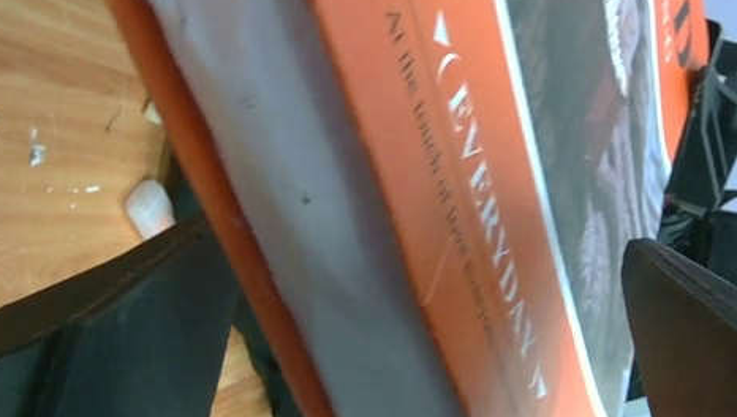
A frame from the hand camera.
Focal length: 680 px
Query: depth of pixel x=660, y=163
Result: 228 mm
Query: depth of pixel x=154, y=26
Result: 82 mm
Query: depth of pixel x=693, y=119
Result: 301 mm
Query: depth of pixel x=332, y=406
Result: 116 mm
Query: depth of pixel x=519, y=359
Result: 124 mm
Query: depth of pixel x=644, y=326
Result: 128 mm
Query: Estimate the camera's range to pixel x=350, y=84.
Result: 80 mm
